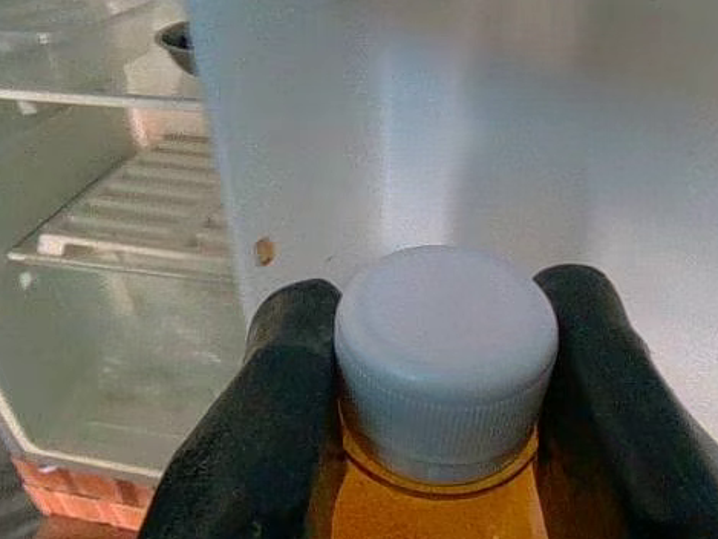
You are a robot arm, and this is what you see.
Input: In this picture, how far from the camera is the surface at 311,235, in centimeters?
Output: approximately 27.6 centimeters
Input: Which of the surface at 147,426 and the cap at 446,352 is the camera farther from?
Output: the surface at 147,426
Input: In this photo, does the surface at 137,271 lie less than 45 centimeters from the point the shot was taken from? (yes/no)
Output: no
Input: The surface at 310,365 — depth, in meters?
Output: approximately 0.071 meters
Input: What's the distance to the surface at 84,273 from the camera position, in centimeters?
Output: approximately 71.9 centimeters
